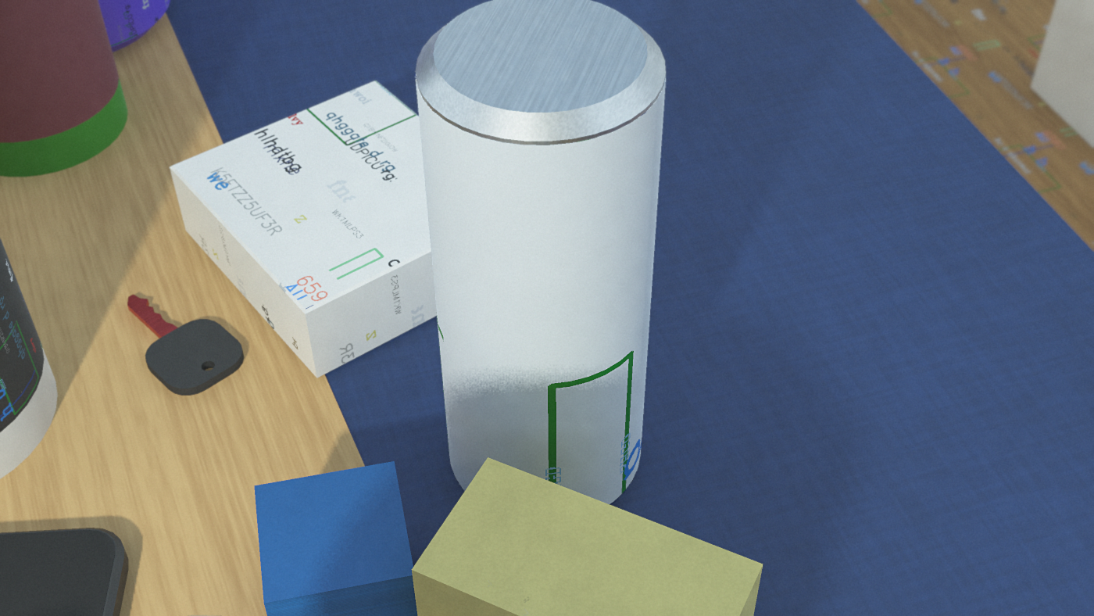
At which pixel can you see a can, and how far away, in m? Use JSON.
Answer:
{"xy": [543, 234], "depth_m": 0.279}

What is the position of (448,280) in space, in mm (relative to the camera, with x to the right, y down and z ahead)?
(-22, -6, 303)

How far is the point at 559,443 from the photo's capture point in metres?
0.327

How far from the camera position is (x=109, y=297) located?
1.375ft

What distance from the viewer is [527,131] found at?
262 millimetres

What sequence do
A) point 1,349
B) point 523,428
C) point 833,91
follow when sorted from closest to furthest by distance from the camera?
point 523,428 → point 1,349 → point 833,91

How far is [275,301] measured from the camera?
15.44 inches

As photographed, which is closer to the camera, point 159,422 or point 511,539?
point 511,539

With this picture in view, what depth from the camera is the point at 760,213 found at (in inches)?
17.62

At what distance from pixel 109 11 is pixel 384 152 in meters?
0.150

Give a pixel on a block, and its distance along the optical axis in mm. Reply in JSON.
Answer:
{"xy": [335, 545], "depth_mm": 309}

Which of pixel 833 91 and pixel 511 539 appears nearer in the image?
pixel 511 539

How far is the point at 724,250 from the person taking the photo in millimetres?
434

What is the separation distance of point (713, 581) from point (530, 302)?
7.3 centimetres

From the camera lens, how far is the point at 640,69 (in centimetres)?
27.3

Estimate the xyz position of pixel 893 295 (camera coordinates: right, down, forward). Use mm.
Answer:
(109, -4, 418)

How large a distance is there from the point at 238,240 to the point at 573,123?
0.545ft

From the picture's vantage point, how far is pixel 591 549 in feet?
0.966

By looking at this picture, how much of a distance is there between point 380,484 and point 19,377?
0.113m
